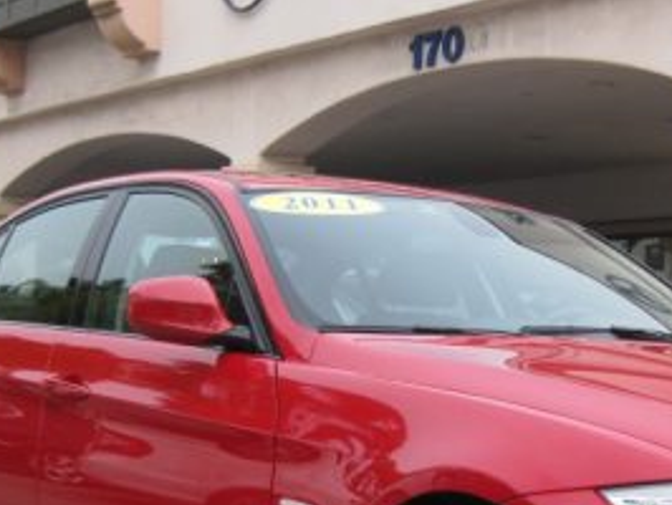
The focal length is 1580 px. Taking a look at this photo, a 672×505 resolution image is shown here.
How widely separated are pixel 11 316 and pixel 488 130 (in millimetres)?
12505

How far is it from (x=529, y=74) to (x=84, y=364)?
9306 mm

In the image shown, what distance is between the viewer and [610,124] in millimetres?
17140

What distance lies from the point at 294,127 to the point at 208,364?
10.9m

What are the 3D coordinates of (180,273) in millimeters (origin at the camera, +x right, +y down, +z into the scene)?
(-449, 65, 4683)

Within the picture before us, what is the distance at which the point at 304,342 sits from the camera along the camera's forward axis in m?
4.04

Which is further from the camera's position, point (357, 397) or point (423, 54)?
point (423, 54)

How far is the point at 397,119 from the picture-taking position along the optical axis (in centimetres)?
1682

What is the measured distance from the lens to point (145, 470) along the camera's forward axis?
4359 millimetres

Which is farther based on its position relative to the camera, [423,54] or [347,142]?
[347,142]

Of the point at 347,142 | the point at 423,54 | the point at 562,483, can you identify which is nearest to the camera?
the point at 562,483

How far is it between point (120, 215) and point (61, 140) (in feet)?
46.3

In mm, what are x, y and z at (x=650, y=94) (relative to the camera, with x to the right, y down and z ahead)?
(2944, -1485, 14758)

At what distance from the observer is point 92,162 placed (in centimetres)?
2152

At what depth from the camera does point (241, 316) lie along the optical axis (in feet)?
14.1

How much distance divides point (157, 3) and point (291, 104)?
2620 millimetres

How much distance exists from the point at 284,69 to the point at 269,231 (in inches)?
431

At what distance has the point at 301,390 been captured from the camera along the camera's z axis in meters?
3.93

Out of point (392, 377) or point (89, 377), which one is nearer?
point (392, 377)

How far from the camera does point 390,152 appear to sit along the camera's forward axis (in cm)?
1972

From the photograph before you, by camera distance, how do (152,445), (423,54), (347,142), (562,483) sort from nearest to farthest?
(562,483) → (152,445) → (423,54) → (347,142)

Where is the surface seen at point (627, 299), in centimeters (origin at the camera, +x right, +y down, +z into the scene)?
(88, 14, 473)

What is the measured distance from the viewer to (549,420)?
336cm
